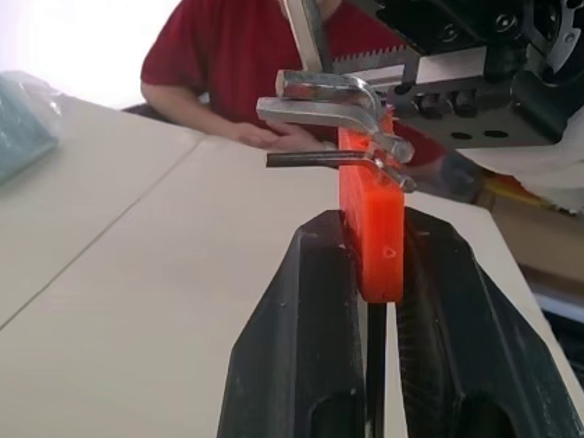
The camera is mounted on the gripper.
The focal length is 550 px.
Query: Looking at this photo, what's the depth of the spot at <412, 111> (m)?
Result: It's about 0.113 meters away.
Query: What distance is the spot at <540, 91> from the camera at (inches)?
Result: I'd say 4.5 inches.
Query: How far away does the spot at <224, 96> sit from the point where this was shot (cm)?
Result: 94.6 centimeters or so.
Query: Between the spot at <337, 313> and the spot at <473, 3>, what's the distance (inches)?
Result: 2.6 inches
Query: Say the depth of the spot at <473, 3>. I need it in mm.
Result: Roughly 97 millimeters from the viewpoint.
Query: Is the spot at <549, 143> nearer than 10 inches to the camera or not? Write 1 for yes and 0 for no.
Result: 1
